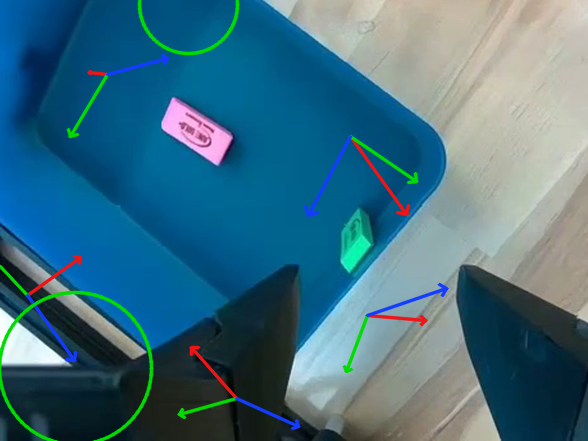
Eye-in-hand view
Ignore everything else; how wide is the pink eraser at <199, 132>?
0.9 inches.
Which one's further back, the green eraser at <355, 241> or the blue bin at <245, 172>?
The blue bin.
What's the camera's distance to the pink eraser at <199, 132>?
10.1 inches.
